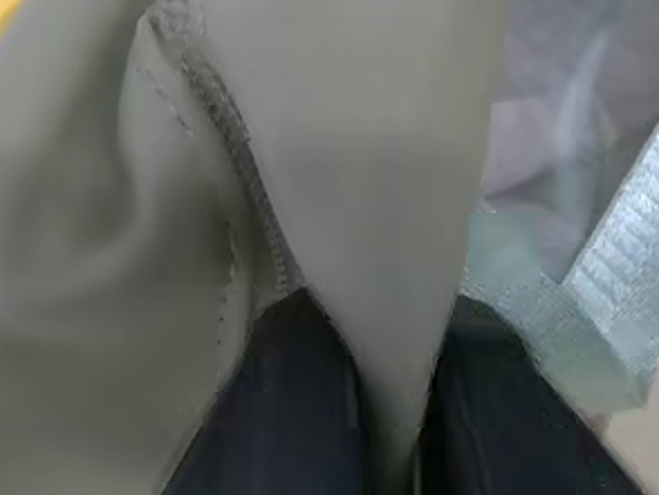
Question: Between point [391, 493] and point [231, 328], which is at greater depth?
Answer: point [231, 328]

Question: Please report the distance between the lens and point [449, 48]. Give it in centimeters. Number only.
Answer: 8

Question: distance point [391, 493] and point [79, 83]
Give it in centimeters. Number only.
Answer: 5

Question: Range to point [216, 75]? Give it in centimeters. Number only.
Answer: 9

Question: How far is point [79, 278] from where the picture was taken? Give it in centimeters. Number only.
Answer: 9

